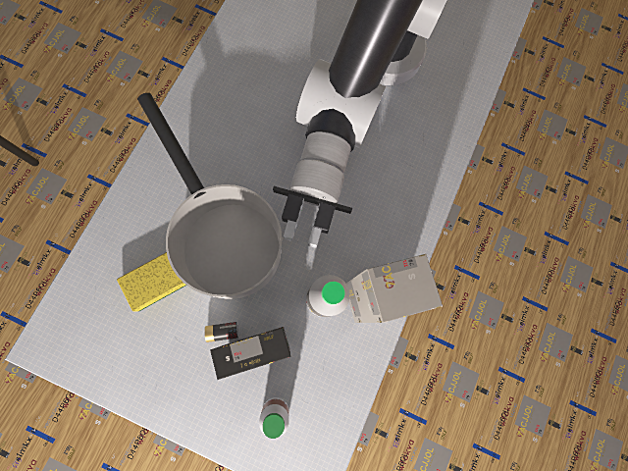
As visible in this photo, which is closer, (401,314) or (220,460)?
(401,314)

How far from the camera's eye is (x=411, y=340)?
1.445 m

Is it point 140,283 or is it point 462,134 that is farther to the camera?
point 462,134

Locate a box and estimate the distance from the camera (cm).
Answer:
[250, 352], 50.8 cm

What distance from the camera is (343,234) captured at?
28.27 inches

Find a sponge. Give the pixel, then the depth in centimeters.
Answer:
(149, 283), 65.5 centimeters

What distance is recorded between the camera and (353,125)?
25.08 inches

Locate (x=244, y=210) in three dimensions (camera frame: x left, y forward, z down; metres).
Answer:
(0.120, 0.711, -0.043)

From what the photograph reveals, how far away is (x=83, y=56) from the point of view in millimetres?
1590

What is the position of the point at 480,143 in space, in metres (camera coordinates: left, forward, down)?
(-0.657, 1.622, -0.363)

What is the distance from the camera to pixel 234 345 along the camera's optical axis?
0.509 m

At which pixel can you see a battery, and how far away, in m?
(221, 332), 0.645 m

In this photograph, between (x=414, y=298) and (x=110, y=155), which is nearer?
(x=414, y=298)

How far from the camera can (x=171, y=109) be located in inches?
29.36

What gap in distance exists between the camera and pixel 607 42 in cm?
176.1

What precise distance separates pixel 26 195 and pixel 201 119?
1.092 m

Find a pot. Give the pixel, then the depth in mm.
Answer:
(217,229), 701 mm

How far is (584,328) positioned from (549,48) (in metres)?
1.153

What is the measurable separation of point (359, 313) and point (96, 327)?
1.381 ft

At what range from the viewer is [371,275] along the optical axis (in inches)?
19.61

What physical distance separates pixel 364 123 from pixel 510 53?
0.411m
